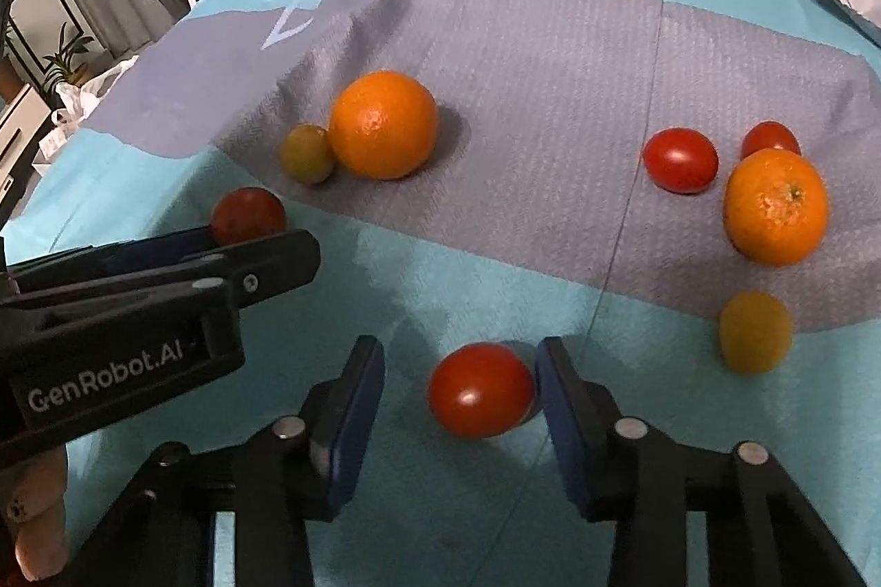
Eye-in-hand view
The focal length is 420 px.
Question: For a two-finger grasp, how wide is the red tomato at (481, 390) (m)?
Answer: About 0.029 metres.

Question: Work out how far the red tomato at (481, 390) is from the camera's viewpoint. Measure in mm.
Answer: The camera is 107 millimetres from the red tomato at (481, 390).

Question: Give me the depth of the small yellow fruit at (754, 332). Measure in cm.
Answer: It's roughly 10.3 centimetres from the lens.

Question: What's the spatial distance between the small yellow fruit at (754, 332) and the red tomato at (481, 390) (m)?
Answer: Just about 0.084 metres.

